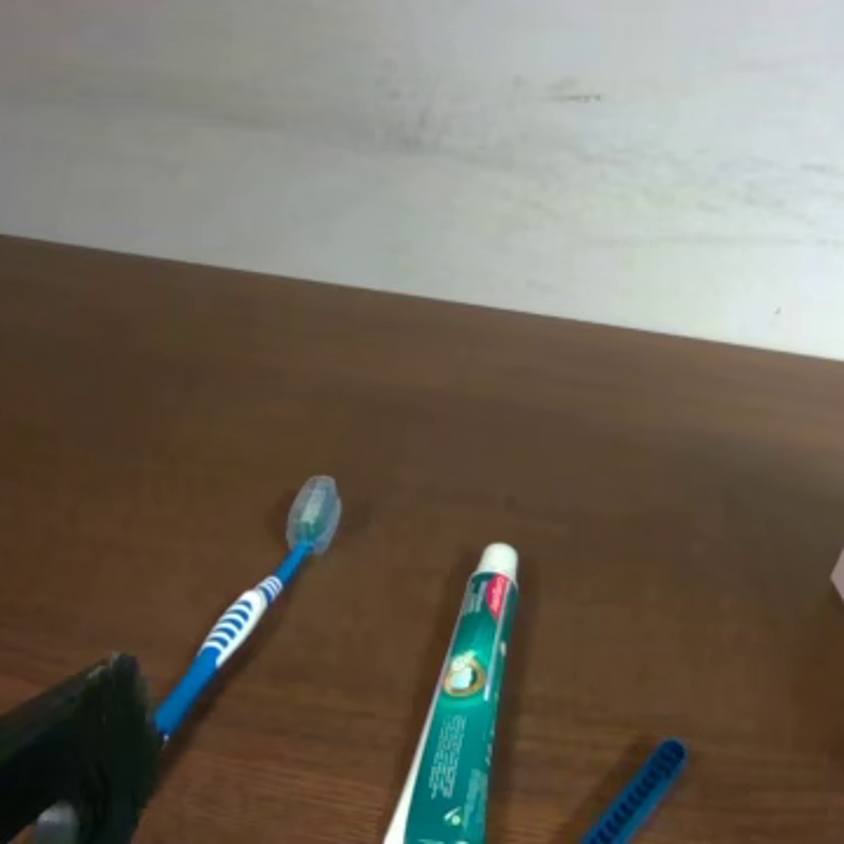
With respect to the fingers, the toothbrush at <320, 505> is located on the left.
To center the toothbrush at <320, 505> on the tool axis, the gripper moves 3.8 inches left and 4.6 inches down.
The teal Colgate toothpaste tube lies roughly 6.9 inches from the fingertips.
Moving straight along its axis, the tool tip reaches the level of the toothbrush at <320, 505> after 9.0 inches.
